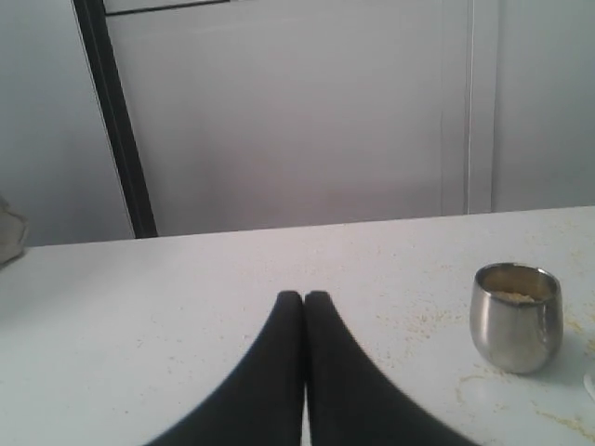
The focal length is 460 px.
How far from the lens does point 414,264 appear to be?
0.59 meters

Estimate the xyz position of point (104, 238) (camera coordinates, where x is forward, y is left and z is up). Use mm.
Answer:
(1119, 466, -87)

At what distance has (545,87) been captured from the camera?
1013mm

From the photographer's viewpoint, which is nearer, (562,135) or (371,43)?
(371,43)

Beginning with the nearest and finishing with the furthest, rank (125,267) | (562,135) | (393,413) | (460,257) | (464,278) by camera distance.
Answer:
(393,413) → (464,278) → (460,257) → (125,267) → (562,135)

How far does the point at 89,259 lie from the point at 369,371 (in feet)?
2.40

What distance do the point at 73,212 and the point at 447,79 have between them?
913 mm

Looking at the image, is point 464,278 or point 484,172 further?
point 484,172

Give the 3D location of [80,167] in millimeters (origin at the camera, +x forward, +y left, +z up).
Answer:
(1055, 494, 80)

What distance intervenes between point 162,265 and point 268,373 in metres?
0.63

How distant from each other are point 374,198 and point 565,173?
44.7cm

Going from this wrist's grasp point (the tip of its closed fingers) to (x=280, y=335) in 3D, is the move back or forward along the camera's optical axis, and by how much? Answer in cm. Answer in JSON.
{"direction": "back", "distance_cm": 2.9}

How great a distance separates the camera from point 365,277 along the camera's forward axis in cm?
57.7

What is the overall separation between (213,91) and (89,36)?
27.0 centimetres

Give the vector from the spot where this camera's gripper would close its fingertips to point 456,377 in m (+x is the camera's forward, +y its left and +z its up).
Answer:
(0.283, -0.138, -0.121)

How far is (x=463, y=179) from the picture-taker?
1100 mm

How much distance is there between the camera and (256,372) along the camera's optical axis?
0.258 ft

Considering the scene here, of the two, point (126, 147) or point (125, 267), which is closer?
point (125, 267)

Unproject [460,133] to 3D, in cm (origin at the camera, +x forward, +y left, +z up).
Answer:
(105.7, -37.7, 15.9)

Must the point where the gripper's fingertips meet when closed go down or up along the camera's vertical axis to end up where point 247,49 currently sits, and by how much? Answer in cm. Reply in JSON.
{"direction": "up", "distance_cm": 36.3}

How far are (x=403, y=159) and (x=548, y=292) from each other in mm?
707

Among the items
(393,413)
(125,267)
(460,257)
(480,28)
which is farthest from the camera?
(480,28)

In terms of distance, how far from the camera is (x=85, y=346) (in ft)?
1.67

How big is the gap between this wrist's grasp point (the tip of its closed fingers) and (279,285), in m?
0.47

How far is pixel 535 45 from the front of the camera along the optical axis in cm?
98.0

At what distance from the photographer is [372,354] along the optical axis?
44.2cm

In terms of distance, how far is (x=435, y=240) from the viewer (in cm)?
65.2
